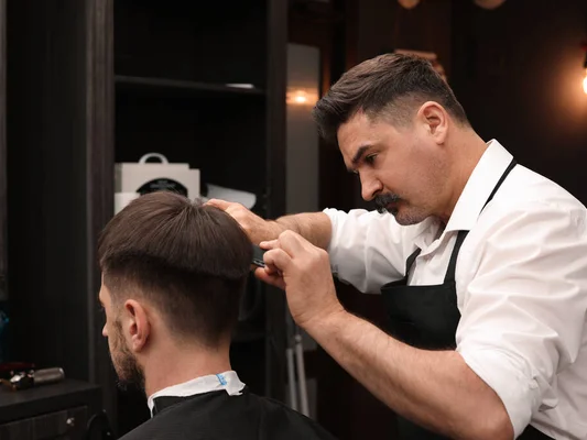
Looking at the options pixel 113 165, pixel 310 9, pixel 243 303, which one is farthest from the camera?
pixel 310 9

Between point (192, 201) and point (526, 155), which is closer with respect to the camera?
point (192, 201)

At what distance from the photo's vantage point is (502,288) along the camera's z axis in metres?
1.54

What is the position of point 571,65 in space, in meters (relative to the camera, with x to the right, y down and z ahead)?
(1.50, -0.84, 4.51)

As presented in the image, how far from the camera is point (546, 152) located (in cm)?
459

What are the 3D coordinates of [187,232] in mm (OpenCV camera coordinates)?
(-198, 24, 1575)

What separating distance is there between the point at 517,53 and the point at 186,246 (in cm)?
359

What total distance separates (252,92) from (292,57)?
116 cm

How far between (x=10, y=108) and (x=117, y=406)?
3.35ft

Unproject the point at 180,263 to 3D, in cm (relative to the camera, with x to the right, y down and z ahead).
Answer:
(-21, 8, 157)

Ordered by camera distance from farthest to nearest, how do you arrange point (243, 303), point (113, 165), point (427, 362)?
point (243, 303) > point (113, 165) > point (427, 362)

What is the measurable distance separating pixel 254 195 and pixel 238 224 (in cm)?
132

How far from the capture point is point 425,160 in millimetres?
1834

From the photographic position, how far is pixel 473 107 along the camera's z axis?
4853mm

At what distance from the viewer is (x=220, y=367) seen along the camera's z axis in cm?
164

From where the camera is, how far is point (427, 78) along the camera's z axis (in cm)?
188

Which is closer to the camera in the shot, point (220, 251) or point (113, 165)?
point (220, 251)

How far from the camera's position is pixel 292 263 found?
5.28 ft

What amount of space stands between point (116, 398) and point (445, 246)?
1.18 m

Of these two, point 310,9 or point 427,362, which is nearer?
point 427,362

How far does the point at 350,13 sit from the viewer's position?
4199 mm

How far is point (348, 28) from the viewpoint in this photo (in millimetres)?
4195

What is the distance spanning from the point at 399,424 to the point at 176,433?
67 centimetres
